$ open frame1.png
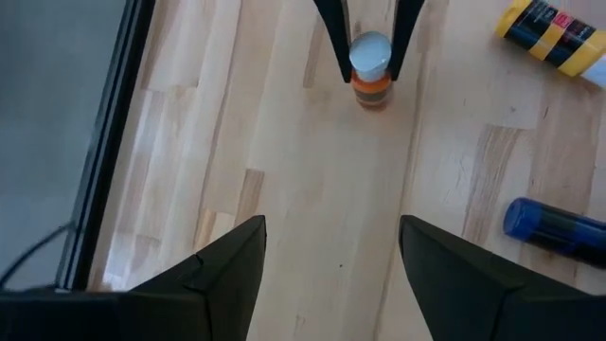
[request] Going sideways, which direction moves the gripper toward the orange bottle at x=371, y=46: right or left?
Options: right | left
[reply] right
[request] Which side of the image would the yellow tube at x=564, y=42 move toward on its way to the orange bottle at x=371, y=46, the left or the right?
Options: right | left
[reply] left
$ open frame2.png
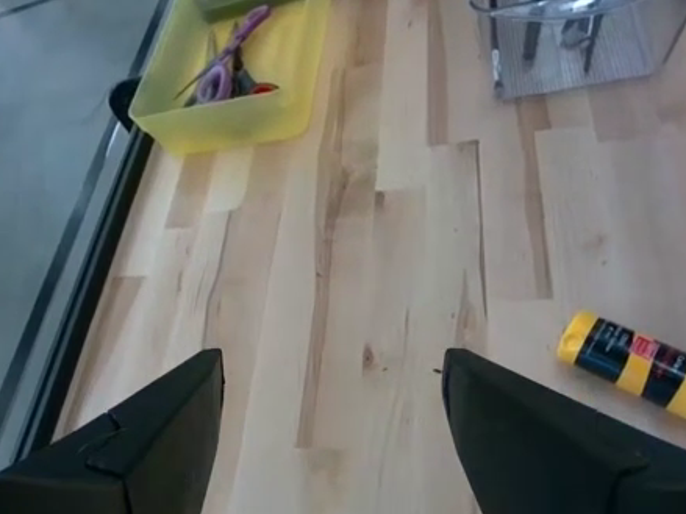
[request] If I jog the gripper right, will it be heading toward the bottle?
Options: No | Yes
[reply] Yes
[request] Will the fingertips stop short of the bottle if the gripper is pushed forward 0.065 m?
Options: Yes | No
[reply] Yes
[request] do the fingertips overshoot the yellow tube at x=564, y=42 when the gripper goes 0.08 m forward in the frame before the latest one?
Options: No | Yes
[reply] No
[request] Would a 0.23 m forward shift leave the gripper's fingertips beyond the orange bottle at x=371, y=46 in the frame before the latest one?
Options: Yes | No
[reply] Yes
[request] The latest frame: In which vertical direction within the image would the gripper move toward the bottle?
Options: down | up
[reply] down
